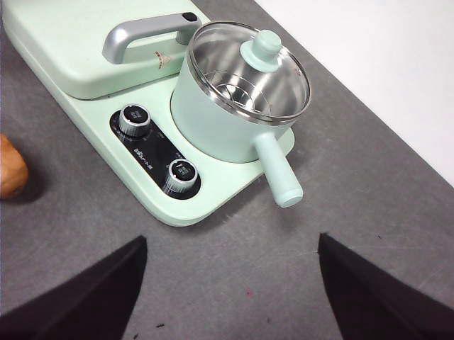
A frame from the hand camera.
Query: Reading the camera's view from left to right, is the gripper reached before the potato?
Result: no
Query: A vertical line starts at the photo's centre and slides sideways. To reach a side edge without ever crossing the potato, which way should it slide, right or left?
Result: right
